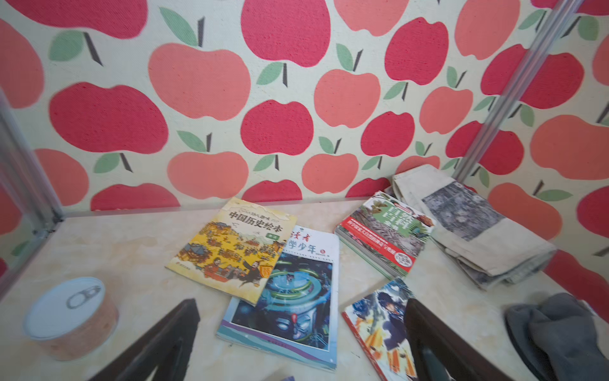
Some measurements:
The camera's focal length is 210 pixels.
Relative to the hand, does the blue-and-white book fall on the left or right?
left

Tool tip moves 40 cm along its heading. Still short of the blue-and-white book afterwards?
No.

